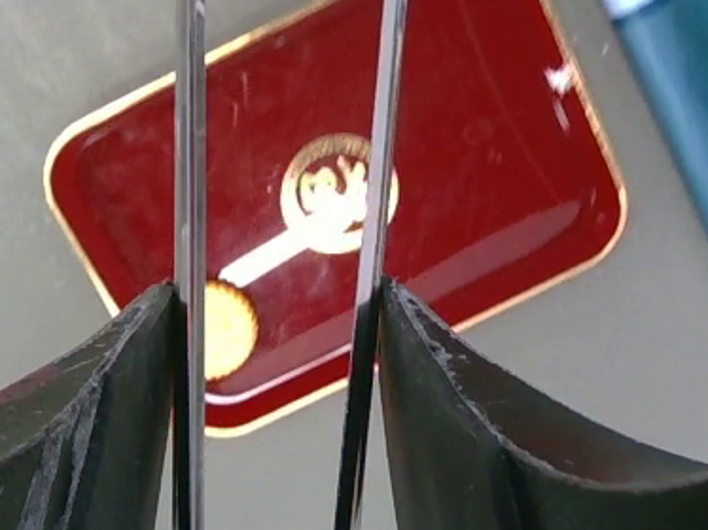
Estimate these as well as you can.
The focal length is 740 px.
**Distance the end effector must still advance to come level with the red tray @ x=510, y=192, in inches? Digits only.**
6.1

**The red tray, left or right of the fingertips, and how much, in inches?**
right: 4.2

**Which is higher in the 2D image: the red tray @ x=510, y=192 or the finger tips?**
the red tray @ x=510, y=192

